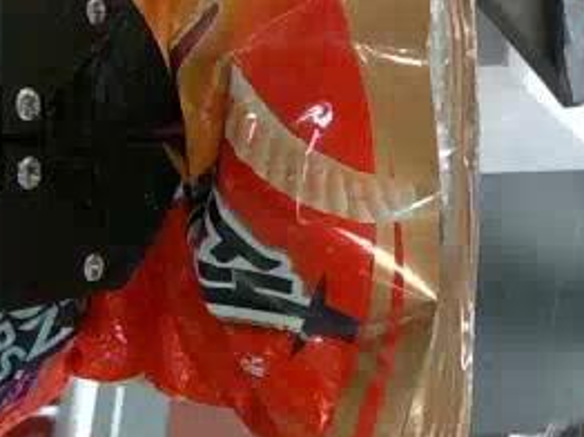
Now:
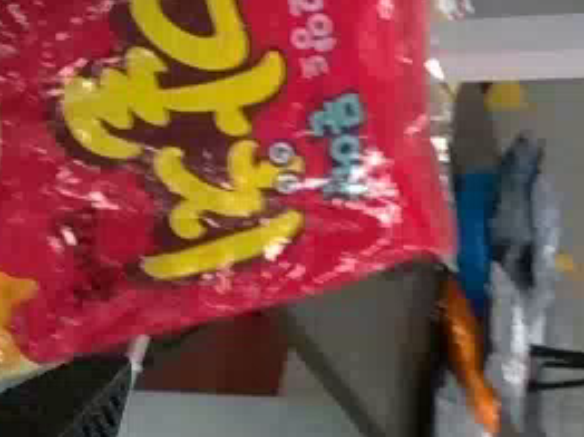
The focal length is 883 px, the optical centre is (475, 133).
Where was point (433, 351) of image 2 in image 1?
out of view
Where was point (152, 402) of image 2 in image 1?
hidden
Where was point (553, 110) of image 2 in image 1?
out of view
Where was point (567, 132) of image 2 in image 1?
out of view
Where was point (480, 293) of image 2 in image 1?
out of view
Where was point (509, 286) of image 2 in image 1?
out of view
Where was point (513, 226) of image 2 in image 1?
out of view
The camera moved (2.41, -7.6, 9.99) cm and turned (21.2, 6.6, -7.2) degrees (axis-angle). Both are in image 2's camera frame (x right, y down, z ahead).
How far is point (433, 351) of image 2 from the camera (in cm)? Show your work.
Match in image 1: out of view, so can't triangulate
Estimated depth ≈ 133.6 cm
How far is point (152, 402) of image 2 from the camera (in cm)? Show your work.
Match in image 1: hidden, so can't triangulate
Estimated depth ≈ 163.9 cm
